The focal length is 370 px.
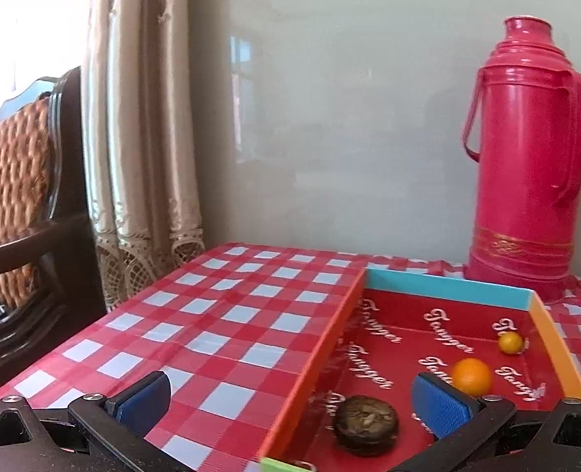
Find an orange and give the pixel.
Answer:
(471, 376)

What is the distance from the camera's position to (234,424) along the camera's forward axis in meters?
0.22

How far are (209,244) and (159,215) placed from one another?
12.2cm

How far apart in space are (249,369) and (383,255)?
363 mm

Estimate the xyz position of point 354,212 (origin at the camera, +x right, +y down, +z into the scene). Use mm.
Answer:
(102, -39, 590)

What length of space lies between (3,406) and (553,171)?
0.47 meters

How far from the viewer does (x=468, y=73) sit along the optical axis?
1.558 ft

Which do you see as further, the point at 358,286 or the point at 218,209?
the point at 218,209

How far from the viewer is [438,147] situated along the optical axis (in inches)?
20.44

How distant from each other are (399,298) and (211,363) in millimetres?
179

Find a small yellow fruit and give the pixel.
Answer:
(510,343)

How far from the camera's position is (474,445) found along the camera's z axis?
63 mm

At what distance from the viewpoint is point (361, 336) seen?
32.0 centimetres

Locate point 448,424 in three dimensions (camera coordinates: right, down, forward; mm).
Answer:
(51, 58, 98)

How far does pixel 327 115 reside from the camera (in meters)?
0.57

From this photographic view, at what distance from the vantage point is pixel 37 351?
0.54m

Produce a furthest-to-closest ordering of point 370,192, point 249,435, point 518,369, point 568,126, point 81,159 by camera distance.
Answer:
point 81,159 > point 370,192 > point 568,126 > point 518,369 > point 249,435

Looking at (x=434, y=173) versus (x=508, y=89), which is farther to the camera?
(x=434, y=173)

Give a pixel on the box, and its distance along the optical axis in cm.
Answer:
(322, 355), 21.4 cm

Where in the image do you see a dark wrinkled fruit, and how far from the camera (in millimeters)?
(366, 424), 184 millimeters

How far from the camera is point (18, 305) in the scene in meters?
0.57
